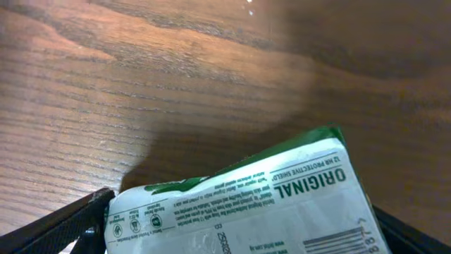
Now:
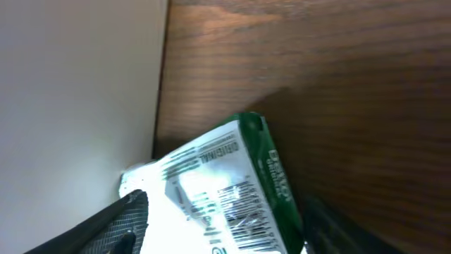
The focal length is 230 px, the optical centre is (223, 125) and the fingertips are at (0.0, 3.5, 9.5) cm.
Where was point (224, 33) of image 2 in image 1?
[55, 56]
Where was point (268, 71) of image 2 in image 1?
[98, 106]
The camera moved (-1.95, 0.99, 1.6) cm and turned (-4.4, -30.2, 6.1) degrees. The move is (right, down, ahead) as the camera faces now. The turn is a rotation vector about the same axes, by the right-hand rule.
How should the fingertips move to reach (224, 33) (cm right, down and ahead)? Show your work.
Same point in image 1: (55, 56)
Lens distortion: small
Corrected for the turn = (55, 56) rotated by (4.4, 30.2, -6.1) degrees = (192, 61)
Shift in x = 192 - 224 = -32 px
Pixels from centre = 192 - 223 = -31 px
Depth = (focal length · move right - pixels from centre · move ahead) / shift = (230 · (-1.95) - (-31) · 1.6) / (-32) = (-448.5 - (-49.6)) / (-32) = -398.9 / (-32) = 12.5 cm
Right of the camera = (x - centre x) · depth / focal length = (224 - 223) · 12.5 / 230 = 0.1 cm
Down from the camera = (y - centre y) · depth / focal length = (33 - 125) · 12.5 / 230 = -5.0 cm
Offset = (right, down, depth) - fingertips = (0.1, -5.0, 12.5) - (0.0, 3.5, 9.5) = (0.1, -8.5, 3.0) cm
Would closing now pinch that exact spot? no
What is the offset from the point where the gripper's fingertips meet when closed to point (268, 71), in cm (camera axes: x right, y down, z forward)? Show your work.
Same point in image 1: (98, 106)
Lens distortion: small
Corrected for the turn = (98, 106) rotated by (4.4, 30.2, -6.1) degrees = (227, 97)
Shift in x = 227 - 268 = -41 px
Pixels from centre = 227 - 223 = 4 px
Depth = (focal length · move right - pixels from centre · move ahead) / shift = (230 · (-1.95) - 4 · 1.6) / (-41) = (-448.5 - 6.4) / (-41) = -454.9 / (-41) = 11.1 cm
Right of the camera = (x - centre x) · depth / focal length = (268 - 223) · 11.1 / 230 = 2.2 cm
Down from the camera = (y - centre y) · depth / focal length = (71 - 125) · 11.1 / 230 = -2.6 cm
Offset = (right, down, depth) - fingertips = (2.2, -2.6, 11.1) - (0.0, 3.5, 9.5) = (2.2, -6.1, 1.6) cm
Would closing now pinch that exact spot? no
